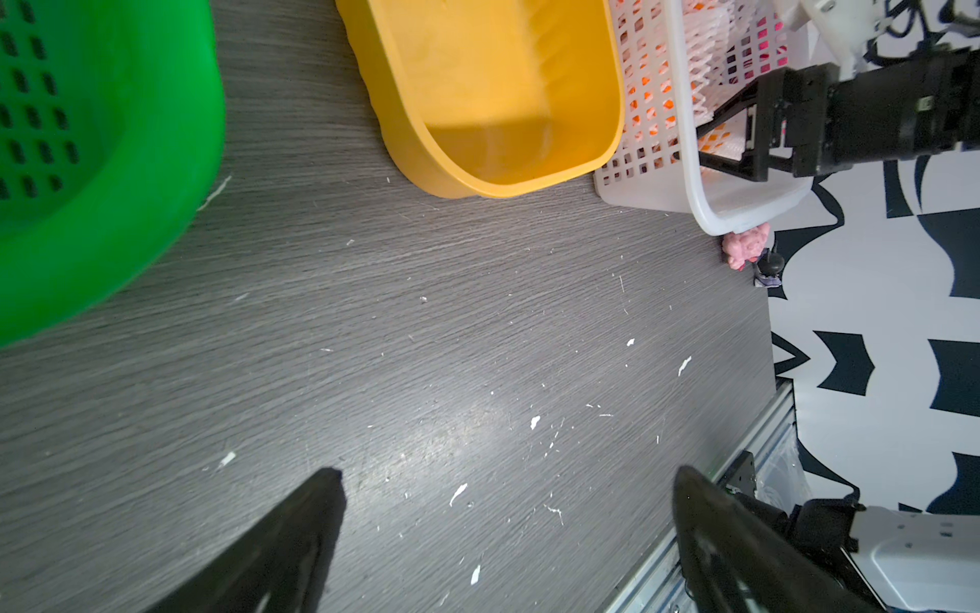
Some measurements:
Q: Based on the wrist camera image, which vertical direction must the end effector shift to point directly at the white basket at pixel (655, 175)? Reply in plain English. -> Head up to aim at the white basket at pixel (655, 175).
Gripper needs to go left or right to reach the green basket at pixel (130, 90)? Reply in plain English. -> From what I can see, left.
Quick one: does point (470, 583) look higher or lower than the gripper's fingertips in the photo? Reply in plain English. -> Point (470, 583) is lower in the photo.
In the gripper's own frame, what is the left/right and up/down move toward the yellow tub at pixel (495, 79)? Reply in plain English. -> Move 0.2 cm left and 10.6 cm up.
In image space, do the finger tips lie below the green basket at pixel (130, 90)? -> Yes.
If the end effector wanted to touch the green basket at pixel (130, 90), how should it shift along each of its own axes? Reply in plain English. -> The TCP reaches the green basket at pixel (130, 90) after a tool-frame translation of 8.4 cm left, 9.2 cm up and 2.7 cm forward.
